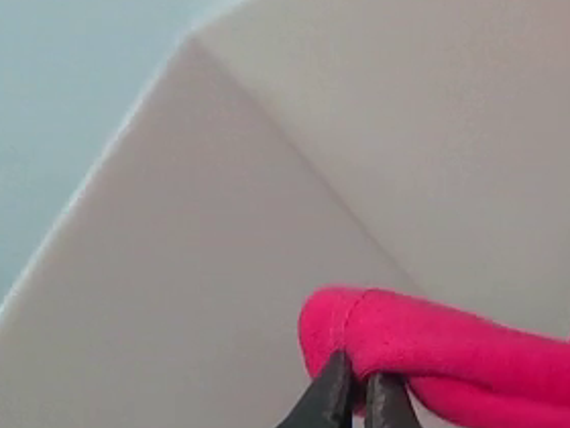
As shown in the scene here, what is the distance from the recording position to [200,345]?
0.473 meters

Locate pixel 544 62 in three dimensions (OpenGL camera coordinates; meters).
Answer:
(0.147, 0.086, -0.443)

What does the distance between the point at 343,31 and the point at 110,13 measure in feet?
0.546

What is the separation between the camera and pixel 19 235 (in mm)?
810

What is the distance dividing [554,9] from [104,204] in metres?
0.262

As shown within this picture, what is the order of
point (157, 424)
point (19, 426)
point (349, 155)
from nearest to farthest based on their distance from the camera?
1. point (19, 426)
2. point (157, 424)
3. point (349, 155)

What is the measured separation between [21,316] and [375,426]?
32.6 centimetres

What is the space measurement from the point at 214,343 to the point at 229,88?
16.8cm

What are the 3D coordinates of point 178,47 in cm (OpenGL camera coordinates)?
(-6.4, 10.1, -51.3)

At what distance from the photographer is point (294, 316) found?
0.537 metres

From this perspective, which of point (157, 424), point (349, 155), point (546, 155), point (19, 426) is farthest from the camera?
point (349, 155)

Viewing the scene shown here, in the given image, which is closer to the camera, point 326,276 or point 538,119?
point 538,119

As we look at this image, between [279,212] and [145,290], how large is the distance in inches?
5.03

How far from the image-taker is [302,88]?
526 mm

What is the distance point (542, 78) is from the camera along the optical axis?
0.451 meters

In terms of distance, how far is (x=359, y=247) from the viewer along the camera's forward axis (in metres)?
0.603

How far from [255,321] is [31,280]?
15.1cm

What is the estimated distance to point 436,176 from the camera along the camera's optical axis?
1.780 feet

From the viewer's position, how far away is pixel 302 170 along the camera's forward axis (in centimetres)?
57.5

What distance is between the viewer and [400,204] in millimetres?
577

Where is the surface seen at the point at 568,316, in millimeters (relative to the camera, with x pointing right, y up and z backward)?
(226, -82, -611)

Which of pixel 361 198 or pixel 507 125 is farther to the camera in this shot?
pixel 361 198

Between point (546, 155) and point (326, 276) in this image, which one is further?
point (326, 276)
